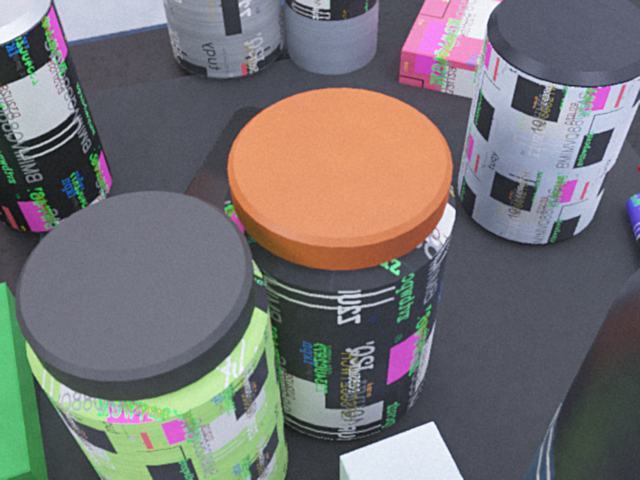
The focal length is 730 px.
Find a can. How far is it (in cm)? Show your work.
Pixel: (549, 115)
Opposite edges: (472, 103), (626, 131)
Apparent span = sqrt((626 - 472)^2 + (131 - 103)^2) = 157 px
Actual span ≈ 7.0 cm
Distance = focal length * actual span / apparent span = 730 * 7.0 / 157 = 32.5 cm
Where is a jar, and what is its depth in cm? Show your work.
Pixel: (156, 340)
Opposite edges: (29, 359), (270, 327)
Apparent span = sqrt((270 - 29)^2 + (359 - 327)^2) = 243 px
Actual span ≈ 6.9 cm
Distance = focal length * actual span / apparent span = 730 * 6.9 / 243 = 20.7 cm
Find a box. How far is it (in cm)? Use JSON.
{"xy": [446, 46], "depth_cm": 44.9}
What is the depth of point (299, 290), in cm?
23.0
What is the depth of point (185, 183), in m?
0.415
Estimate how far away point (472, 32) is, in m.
0.457
